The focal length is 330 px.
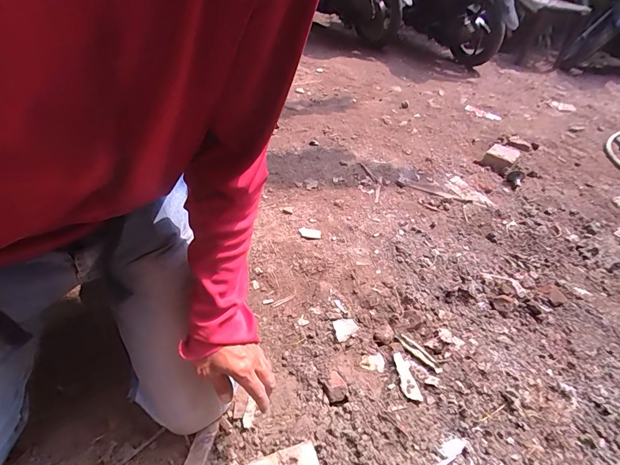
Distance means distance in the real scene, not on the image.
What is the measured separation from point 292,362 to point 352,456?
188 mm

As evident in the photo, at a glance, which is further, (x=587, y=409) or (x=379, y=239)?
(x=379, y=239)

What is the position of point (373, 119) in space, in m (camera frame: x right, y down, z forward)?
(0.303, -0.539, 1.600)

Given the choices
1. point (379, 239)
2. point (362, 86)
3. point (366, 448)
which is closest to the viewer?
point (366, 448)

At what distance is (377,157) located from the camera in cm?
132.2

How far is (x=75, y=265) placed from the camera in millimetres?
451

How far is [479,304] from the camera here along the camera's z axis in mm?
809

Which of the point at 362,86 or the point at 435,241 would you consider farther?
the point at 362,86

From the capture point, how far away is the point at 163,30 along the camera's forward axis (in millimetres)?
231

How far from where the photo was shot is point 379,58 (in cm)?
233.2

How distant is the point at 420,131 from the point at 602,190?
877mm

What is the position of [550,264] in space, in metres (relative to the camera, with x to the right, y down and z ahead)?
(0.703, 0.093, 0.978)

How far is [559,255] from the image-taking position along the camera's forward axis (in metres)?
1.002

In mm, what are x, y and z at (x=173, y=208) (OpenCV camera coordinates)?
(-199, -35, 487)

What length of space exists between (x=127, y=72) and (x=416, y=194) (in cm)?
103.1

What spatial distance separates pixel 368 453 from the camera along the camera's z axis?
1.758 feet

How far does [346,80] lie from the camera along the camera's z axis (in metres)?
1.984

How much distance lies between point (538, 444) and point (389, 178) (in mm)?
847

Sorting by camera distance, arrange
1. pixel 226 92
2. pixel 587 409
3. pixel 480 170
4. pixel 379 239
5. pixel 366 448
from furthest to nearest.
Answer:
pixel 480 170 > pixel 379 239 > pixel 587 409 > pixel 366 448 > pixel 226 92

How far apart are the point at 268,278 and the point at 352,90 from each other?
1.459 metres

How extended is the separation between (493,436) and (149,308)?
24.08 inches

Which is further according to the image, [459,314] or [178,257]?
[459,314]

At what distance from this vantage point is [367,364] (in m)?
0.670
